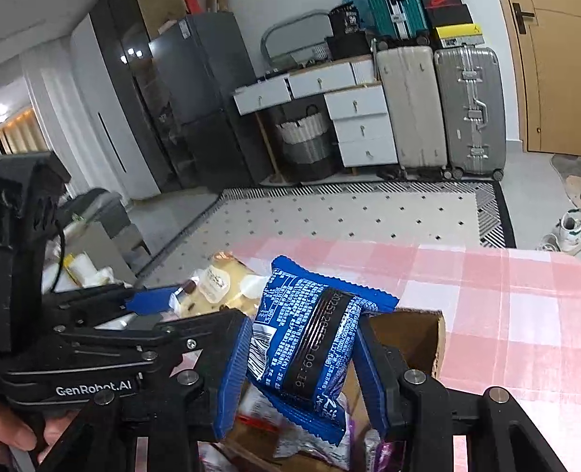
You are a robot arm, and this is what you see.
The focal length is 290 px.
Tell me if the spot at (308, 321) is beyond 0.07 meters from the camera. yep
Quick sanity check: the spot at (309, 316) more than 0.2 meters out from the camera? nope
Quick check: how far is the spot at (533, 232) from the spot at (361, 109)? 1.26 meters
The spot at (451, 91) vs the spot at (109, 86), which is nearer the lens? the spot at (451, 91)
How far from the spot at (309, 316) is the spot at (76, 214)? 2.06 meters
